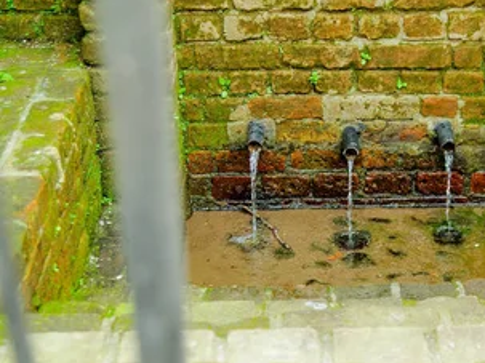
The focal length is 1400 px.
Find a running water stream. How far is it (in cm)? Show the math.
Location: (253, 187)
Endpoints: (253, 146), (253, 240)
Apparent size = 240 - 146 = 94 px
True size ≈ 25.7 cm
Depth = focal length × true size / apparent size = 1400 × 25.7 / 94 = 382.8 cm
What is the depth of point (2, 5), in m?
3.670
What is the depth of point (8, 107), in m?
3.345
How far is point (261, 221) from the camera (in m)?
3.900
